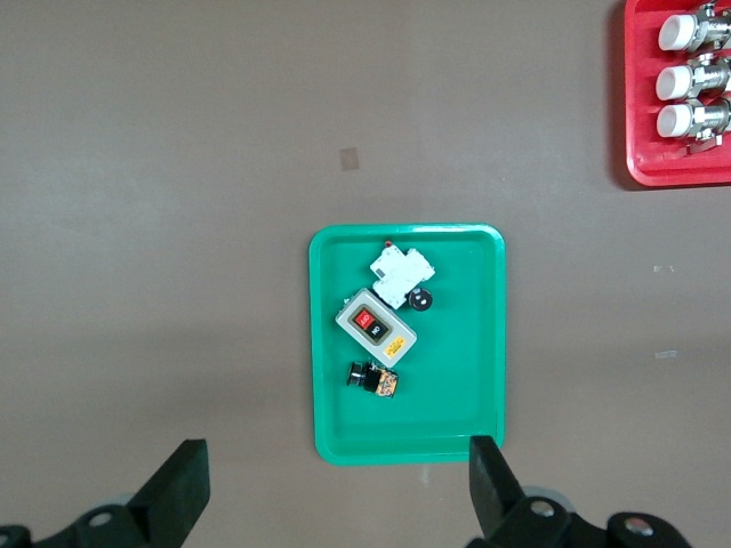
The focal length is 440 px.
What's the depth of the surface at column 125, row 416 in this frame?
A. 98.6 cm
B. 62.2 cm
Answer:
B
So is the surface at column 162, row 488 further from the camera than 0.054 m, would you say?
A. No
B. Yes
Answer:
B
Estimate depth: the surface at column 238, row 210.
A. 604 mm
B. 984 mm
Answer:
A
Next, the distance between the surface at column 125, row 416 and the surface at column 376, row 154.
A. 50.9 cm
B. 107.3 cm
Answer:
A
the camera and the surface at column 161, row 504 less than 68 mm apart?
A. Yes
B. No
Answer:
B
